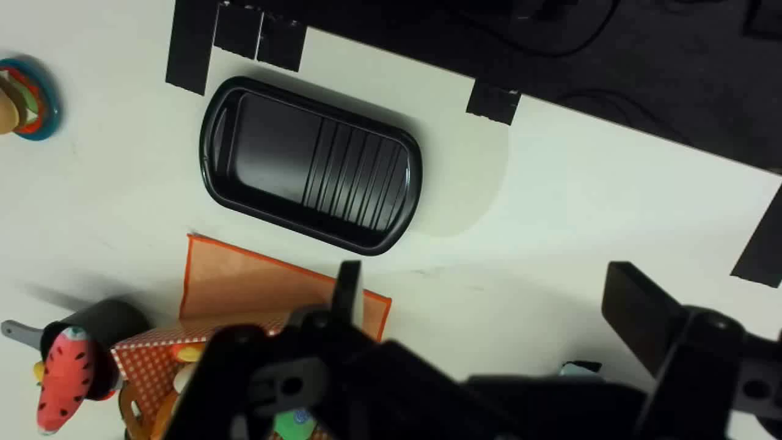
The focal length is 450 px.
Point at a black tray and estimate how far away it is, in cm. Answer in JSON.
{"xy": [310, 167], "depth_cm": 52.4}
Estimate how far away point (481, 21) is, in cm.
116.9
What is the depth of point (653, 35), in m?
1.128
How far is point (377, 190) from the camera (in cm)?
51.9
